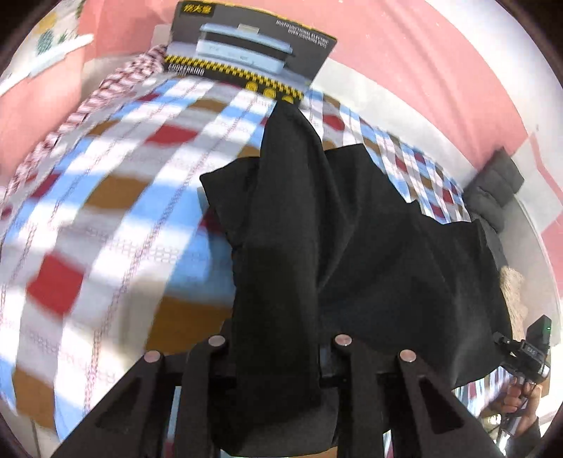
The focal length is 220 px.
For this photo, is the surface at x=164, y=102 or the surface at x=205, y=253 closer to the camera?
The surface at x=205, y=253
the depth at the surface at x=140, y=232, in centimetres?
Around 20.9cm
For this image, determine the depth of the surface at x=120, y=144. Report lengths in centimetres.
Around 25.1cm
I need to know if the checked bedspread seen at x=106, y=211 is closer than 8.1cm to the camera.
No
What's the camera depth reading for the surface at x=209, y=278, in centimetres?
Around 22.1cm
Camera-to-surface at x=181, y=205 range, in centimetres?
Around 24.9cm
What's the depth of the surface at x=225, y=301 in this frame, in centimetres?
Around 21.6cm
